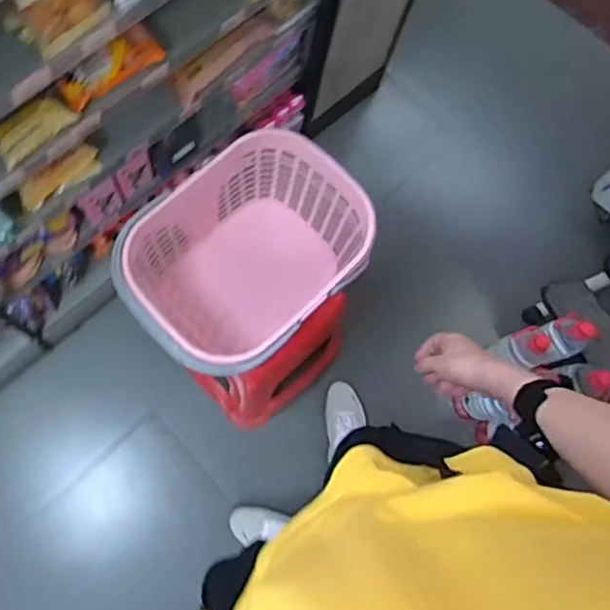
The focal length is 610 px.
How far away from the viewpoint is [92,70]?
3.065 ft

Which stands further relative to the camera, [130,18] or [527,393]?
[130,18]

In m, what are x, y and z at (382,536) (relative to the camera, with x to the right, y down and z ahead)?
(0.052, 0.165, 0.483)

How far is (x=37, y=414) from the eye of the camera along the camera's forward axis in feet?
5.558

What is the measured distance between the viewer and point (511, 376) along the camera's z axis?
2.421 feet

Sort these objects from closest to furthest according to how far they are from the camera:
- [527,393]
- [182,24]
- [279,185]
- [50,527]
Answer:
1. [527,393]
2. [182,24]
3. [279,185]
4. [50,527]

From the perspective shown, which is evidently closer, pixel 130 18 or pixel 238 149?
pixel 130 18

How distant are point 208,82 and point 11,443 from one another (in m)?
1.174

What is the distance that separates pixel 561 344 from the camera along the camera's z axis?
1601 mm

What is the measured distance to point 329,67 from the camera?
1510mm

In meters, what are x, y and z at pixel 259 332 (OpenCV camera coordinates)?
(-0.097, 0.049, 1.217)

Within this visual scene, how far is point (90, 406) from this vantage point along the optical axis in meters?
1.740

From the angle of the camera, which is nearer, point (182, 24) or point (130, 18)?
point (130, 18)

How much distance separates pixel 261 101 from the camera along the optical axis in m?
1.489

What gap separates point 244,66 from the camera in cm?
126.1

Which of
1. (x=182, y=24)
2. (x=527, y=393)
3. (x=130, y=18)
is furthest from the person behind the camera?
(x=182, y=24)

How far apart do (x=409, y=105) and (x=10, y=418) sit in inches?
62.51

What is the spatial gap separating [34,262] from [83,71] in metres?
0.485

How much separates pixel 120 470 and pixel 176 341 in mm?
941

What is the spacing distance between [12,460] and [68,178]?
39.99 inches

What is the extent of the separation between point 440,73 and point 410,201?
0.469 m

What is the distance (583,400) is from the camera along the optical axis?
64.7 centimetres

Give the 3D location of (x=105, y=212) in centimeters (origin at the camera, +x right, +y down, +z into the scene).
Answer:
(-43.6, -20.2, 127.1)
